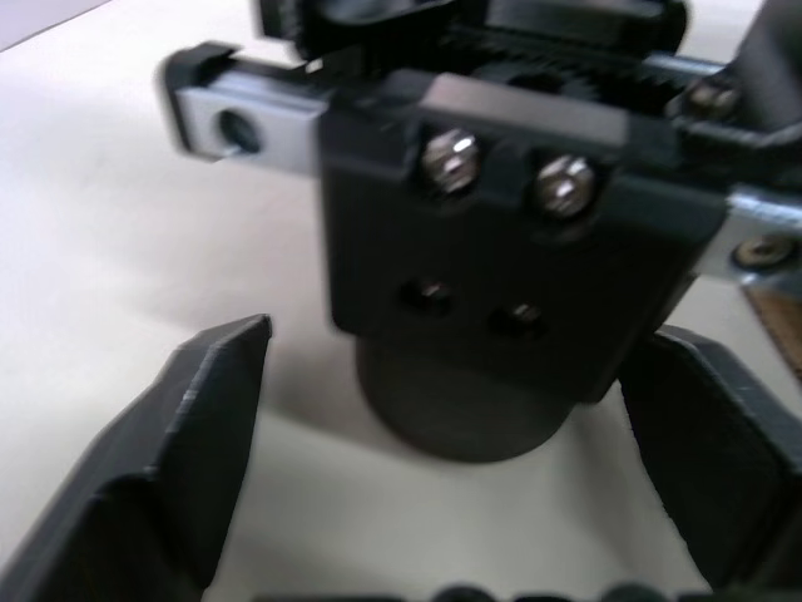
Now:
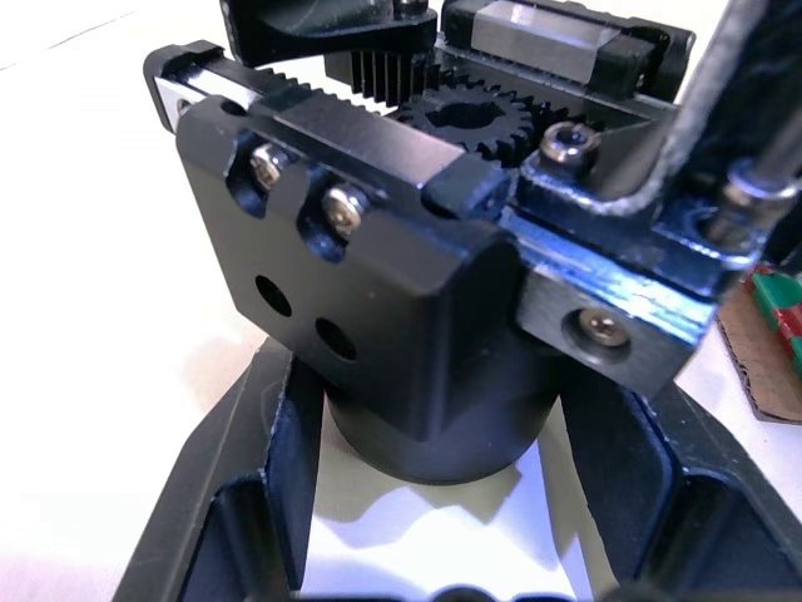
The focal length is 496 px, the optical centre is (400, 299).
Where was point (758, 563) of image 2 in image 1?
out of view
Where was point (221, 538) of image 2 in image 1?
on the gripper
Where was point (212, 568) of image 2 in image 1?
on the gripper
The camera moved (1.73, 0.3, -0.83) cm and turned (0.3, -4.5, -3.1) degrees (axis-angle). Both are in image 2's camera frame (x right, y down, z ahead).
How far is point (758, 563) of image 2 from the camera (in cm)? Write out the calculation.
Match in image 1: out of view, so can't triangulate
Depth ≈ 5.4 cm
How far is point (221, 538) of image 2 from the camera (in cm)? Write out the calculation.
Match in image 1: it moves with the camera, so can't triangulate
Depth ≈ 5.7 cm
